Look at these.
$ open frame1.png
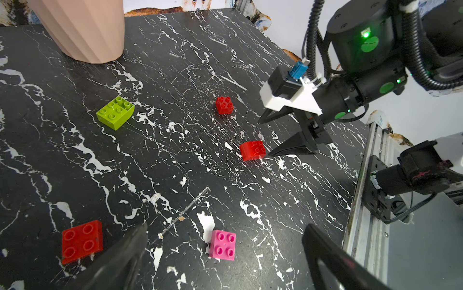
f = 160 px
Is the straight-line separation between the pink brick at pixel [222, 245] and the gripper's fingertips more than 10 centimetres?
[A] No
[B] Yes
[B] Yes

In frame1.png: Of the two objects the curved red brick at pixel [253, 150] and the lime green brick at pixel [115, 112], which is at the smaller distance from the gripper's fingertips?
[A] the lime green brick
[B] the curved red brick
[B] the curved red brick

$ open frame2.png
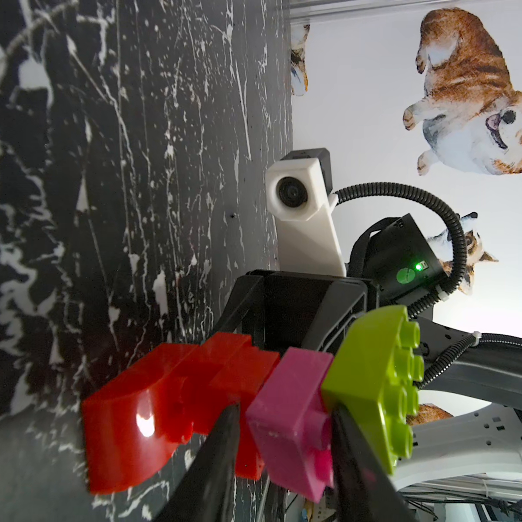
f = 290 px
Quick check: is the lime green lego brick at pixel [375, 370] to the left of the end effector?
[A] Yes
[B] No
[B] No

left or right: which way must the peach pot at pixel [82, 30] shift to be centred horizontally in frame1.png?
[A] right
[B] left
[A] right

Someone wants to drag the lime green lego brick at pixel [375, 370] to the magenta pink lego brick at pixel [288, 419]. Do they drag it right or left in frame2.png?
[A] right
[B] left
[B] left

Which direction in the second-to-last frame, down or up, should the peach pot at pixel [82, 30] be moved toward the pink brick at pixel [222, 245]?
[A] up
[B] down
[B] down

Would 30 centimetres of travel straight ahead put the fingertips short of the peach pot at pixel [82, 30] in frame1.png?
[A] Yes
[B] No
[B] No

